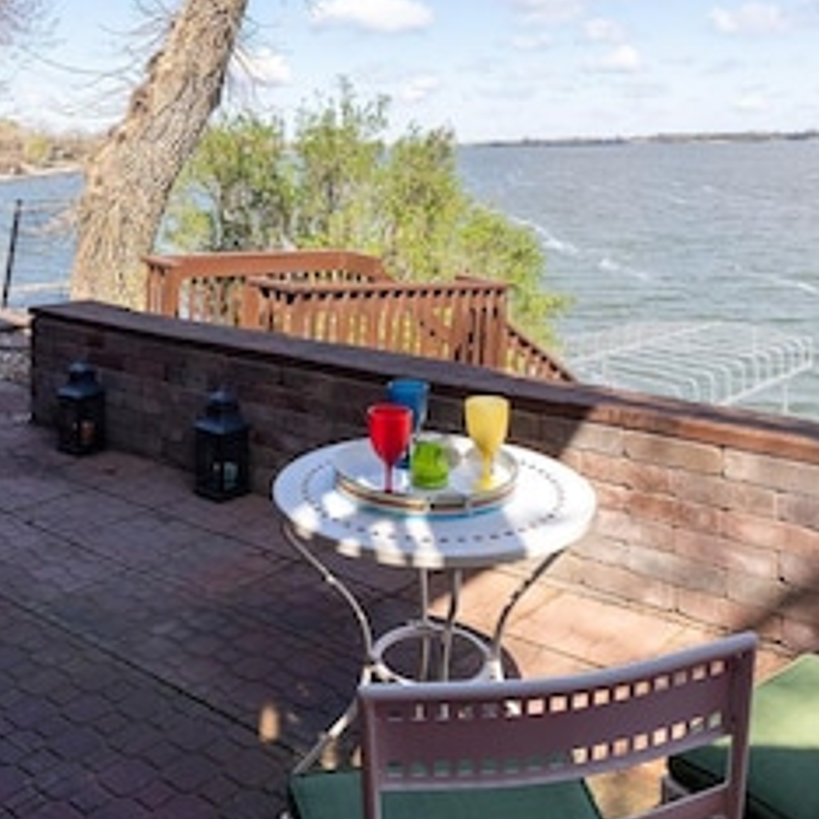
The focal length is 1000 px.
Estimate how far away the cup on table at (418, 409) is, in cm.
267.6
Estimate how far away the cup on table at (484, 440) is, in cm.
243.8
